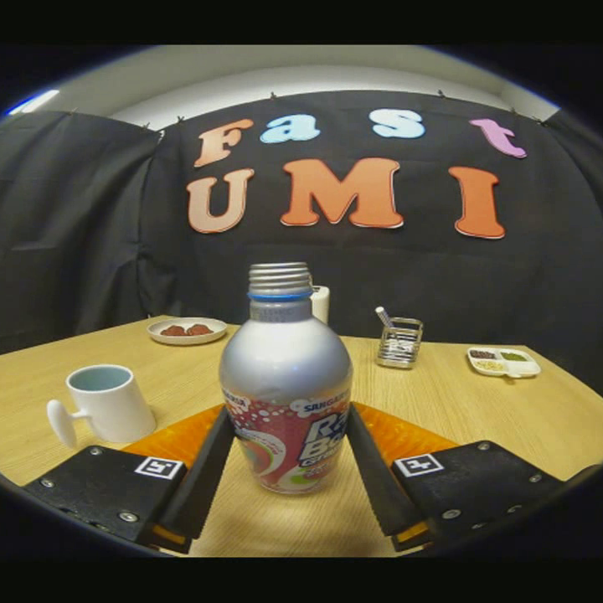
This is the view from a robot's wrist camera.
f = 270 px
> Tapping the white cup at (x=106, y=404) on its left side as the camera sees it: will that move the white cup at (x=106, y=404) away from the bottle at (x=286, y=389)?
no
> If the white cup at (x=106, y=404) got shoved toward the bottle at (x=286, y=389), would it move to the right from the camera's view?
yes
